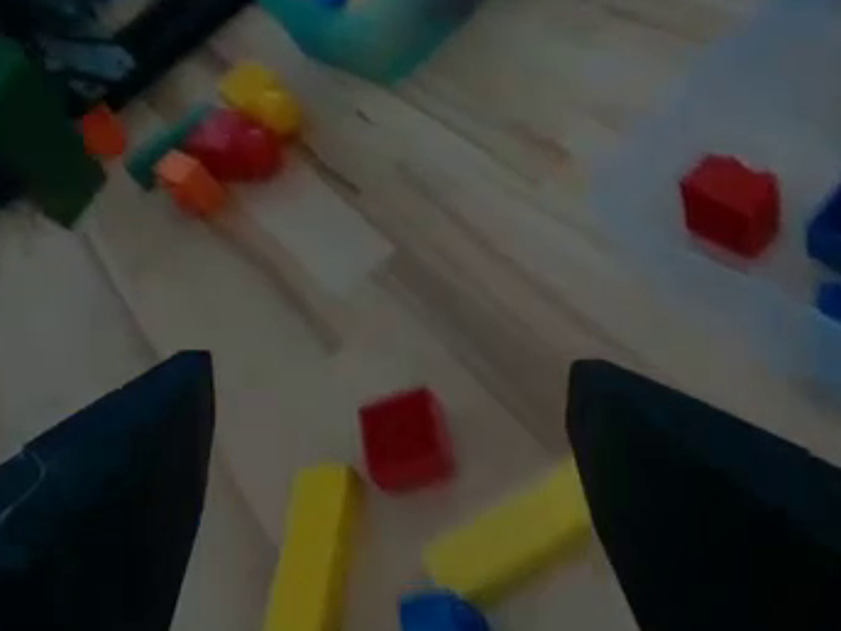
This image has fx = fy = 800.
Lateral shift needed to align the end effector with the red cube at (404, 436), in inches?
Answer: Right by 0.8 inches
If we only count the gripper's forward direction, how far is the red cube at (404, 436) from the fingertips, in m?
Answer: About 0.179 meters
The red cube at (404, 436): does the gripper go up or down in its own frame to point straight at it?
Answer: Down
